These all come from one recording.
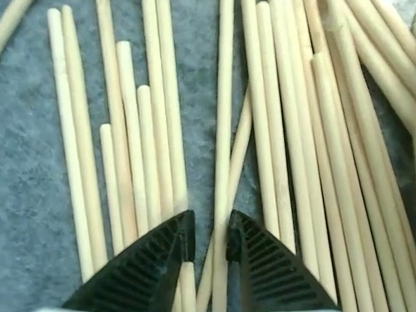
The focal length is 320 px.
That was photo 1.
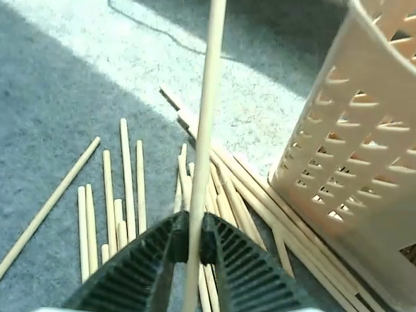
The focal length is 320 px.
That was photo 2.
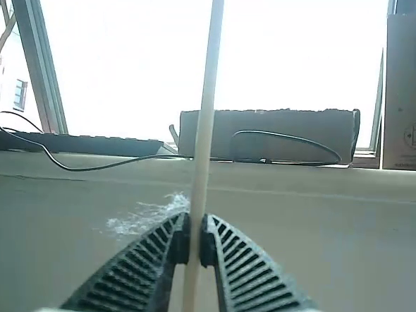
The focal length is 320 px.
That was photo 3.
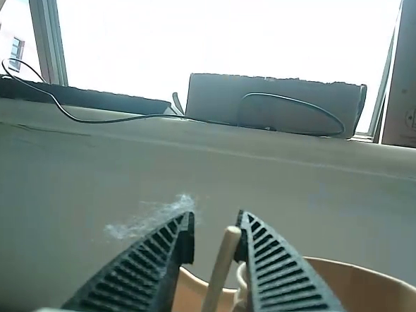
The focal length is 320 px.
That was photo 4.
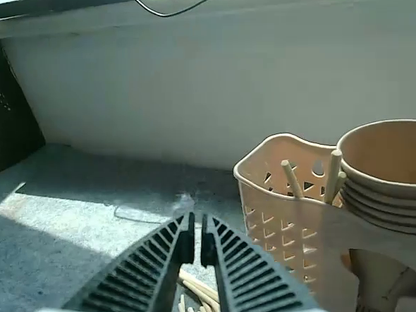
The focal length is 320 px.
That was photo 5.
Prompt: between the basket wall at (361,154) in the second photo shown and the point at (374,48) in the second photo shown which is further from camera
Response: the basket wall at (361,154) in the second photo shown

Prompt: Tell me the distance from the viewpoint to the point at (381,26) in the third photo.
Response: 60.7 cm

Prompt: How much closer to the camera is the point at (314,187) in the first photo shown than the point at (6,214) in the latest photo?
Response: 39.6 cm

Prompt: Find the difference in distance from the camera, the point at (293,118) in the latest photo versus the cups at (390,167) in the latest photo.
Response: 22.6 cm

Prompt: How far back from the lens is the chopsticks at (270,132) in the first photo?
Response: 13.0 cm

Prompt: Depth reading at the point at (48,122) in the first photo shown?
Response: 13.3 cm

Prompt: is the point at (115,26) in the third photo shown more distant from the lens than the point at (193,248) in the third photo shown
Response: yep

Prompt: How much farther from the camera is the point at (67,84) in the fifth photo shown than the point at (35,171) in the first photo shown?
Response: 46.7 cm

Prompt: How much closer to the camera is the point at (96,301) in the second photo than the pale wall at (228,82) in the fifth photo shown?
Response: 37.0 cm

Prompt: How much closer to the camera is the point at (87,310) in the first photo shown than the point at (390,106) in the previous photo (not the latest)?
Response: 29.5 cm

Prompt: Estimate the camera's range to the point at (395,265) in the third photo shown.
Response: 30.0 cm

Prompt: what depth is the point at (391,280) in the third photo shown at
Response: 30.0 cm

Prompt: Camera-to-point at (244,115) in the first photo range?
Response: 13.1 cm

